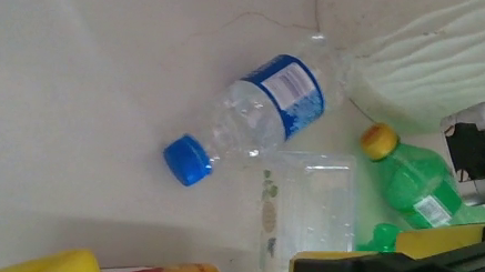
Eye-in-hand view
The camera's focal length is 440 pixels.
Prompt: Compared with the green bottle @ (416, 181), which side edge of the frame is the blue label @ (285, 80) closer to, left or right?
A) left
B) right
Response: A) left

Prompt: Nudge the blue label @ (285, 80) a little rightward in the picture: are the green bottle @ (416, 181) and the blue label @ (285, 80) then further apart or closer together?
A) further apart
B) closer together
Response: B) closer together

